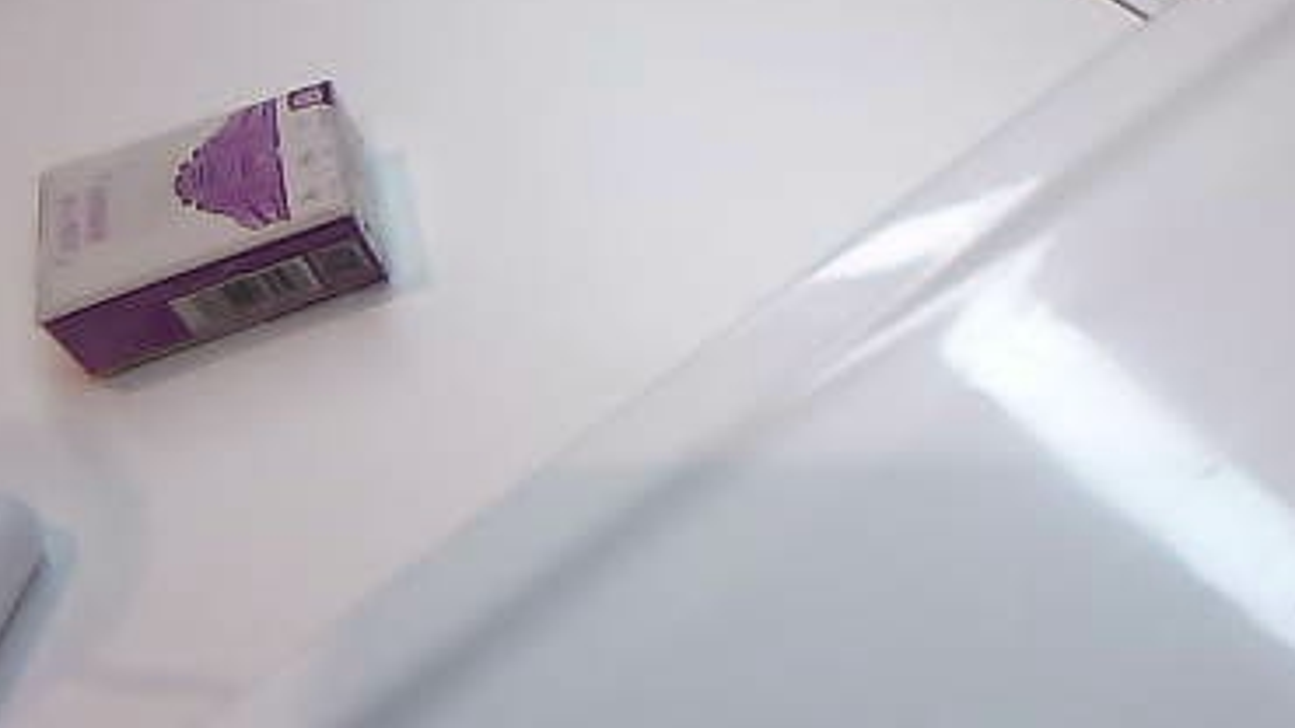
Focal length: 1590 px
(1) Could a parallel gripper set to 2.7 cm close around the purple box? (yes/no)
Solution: No
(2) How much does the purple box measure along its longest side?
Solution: ~7.7 cm
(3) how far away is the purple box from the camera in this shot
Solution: ~37.3 cm
